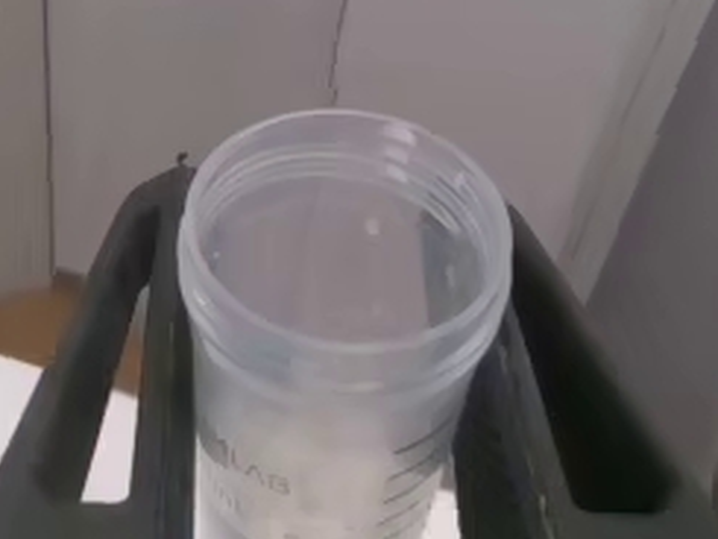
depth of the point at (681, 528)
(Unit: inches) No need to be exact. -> 3 inches
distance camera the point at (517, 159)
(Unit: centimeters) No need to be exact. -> 95 centimeters
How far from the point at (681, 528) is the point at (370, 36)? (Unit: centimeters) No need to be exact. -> 105 centimeters
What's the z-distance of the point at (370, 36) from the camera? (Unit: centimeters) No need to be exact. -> 109 centimeters
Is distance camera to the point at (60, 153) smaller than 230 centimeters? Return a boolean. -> True
